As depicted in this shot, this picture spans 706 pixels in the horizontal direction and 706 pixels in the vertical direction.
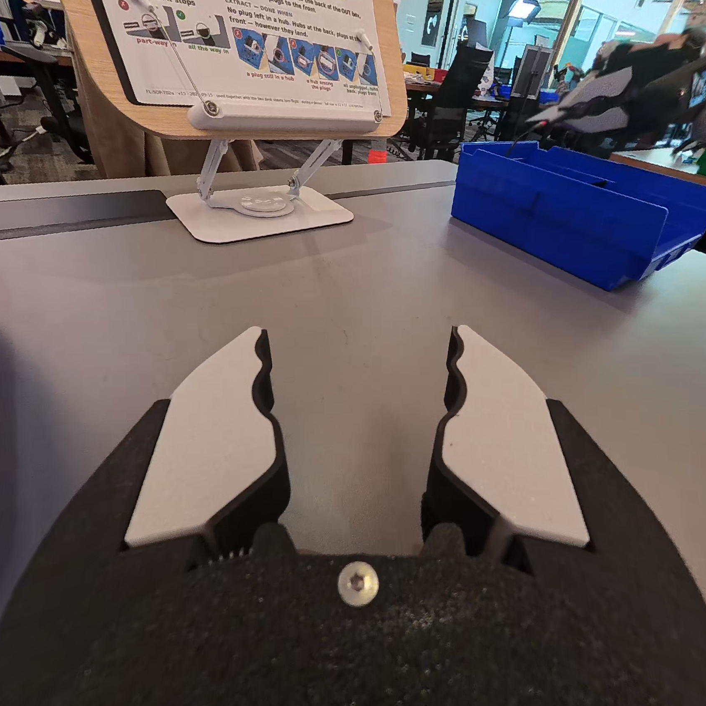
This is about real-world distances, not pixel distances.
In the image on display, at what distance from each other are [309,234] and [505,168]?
0.276m

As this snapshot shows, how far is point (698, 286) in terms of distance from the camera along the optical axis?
437mm

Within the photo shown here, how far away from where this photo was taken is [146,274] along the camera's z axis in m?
0.333

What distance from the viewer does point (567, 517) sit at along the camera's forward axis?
0.061 m

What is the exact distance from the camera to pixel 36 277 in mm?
311

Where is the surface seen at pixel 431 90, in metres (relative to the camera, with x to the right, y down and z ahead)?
(0.604, -2.025, 2.541)

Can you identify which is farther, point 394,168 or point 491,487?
point 394,168

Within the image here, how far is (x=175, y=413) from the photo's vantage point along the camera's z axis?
0.278 feet

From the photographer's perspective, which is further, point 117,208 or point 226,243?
point 117,208

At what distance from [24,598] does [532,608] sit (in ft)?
0.246

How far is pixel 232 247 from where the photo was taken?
15.42 inches

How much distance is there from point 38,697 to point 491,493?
7.2 centimetres

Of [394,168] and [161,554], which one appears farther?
[394,168]

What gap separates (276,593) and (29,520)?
190 mm

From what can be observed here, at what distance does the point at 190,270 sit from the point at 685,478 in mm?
439

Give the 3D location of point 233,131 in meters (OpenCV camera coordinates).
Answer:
(-0.113, -0.210, 0.319)

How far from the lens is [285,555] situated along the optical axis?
5.6cm

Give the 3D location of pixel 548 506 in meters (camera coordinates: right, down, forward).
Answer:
(0.037, 0.029, 0.062)

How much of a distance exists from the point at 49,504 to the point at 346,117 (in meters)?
0.406

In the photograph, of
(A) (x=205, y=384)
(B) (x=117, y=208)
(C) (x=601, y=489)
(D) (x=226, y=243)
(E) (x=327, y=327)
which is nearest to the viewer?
(C) (x=601, y=489)

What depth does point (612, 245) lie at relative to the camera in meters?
0.375

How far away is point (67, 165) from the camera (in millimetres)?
2671

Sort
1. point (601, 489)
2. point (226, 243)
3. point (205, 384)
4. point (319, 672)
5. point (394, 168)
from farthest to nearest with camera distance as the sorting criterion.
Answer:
point (394, 168) → point (226, 243) → point (205, 384) → point (601, 489) → point (319, 672)
